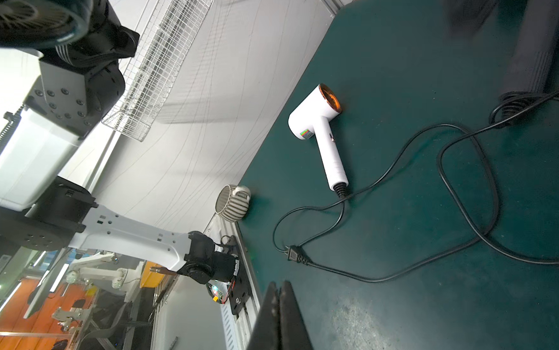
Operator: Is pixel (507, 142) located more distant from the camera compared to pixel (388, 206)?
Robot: no
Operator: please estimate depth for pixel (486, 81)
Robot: 29.9 cm
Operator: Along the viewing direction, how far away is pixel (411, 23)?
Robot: 45.0 cm
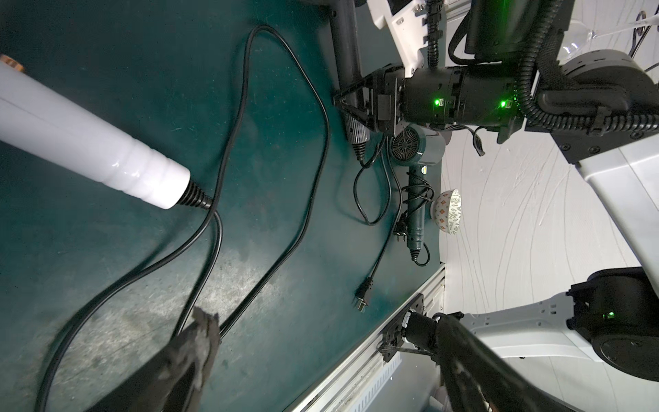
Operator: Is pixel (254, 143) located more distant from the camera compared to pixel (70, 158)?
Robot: yes
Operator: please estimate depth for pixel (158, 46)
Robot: 17.9 cm
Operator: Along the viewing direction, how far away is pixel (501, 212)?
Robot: 65.3 cm
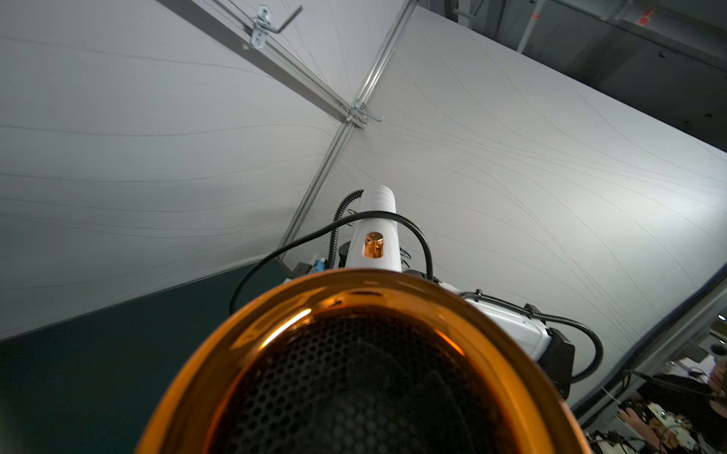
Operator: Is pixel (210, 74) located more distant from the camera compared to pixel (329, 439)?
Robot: yes
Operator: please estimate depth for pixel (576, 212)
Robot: 68.1 cm
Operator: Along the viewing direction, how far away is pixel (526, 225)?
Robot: 72.4 cm
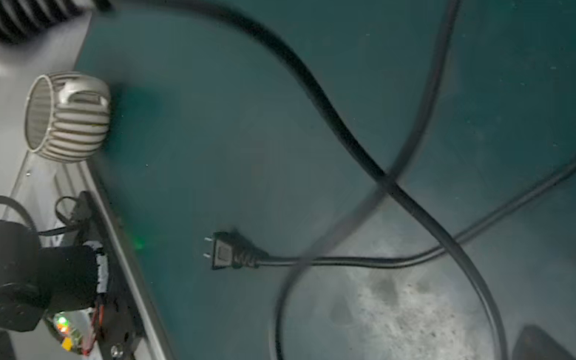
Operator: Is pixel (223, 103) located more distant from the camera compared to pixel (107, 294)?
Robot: no
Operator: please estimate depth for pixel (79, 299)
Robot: 53.8 cm
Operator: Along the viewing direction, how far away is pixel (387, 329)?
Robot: 33.0 cm
